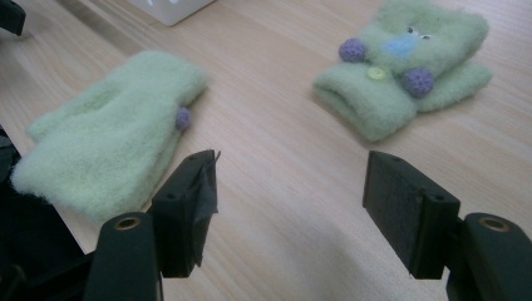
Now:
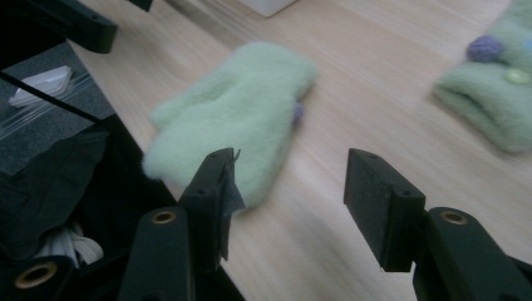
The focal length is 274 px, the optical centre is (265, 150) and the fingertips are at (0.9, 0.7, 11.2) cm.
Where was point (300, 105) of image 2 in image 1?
[186, 110]
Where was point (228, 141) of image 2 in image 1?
[102, 149]
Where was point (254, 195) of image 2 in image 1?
[126, 200]
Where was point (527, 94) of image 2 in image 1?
[381, 89]
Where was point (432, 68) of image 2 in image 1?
[315, 68]
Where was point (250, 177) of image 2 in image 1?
[124, 182]
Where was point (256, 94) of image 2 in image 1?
[139, 101]
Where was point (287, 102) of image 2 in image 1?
[168, 107]
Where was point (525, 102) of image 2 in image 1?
[377, 96]
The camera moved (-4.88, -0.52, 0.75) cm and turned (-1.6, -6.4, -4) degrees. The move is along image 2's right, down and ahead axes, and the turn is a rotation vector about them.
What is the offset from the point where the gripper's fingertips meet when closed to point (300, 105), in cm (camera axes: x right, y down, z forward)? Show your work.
In image 1: (186, 110)
Lens distortion: small
Corrected for the turn = (186, 110) rotated by (1.6, 6.4, 4) degrees = (221, 99)
Disparity in x = 221 - 300 = -79 px
Pixels from centre = 221 - 265 = -44 px
Depth = (focal length * move right - pixels from centre * move ahead) / disparity = (274 * (-4.88) - (-44) * 0.75) / (-79) = (-1337.12 - (-33)) / (-79) = -1304.12 / (-79) = 16.5 cm
Right of the camera = (x - centre x) * depth / focal length = (300 - 265) * 16.5 / 274 = 2.1 cm
Down from the camera = (y - centre y) * depth / focal length = (105 - 150) * 16.5 / 274 = -2.7 cm
From the fingertips = (right, down, depth) - fingertips = (2.1, -2.7, 16.5) - (0.9, 0.7, 11.2) = (1.2, -3.4, 5.3) cm
Between the fingers? no
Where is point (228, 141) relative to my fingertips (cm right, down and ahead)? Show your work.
In image 1: (102, 149)
Lens distortion: small
Corrected for the turn = (102, 149) rotated by (1.6, 6.4, 4) degrees = (142, 132)
Disparity in x = 142 - 228 = -86 px
Pixels from centre = 142 - 265 = -123 px
Depth = (focal length * move right - pixels from centre * move ahead) / disparity = (274 * (-4.88) - (-123) * 0.75) / (-86) = (-1337.12 - (-92.25)) / (-86) = -1244.87 / (-86) = 14.5 cm
Right of the camera = (x - centre x) * depth / focal length = (228 - 265) * 14.5 / 274 = -2.0 cm
Down from the camera = (y - centre y) * depth / focal length = (141 - 150) * 14.5 / 274 = -0.5 cm
From the fingertips = (right, down, depth) - fingertips = (-2.0, -0.5, 14.5) - (0.9, 0.7, 11.2) = (-2.9, -1.2, 3.3) cm
Between the fingers? no
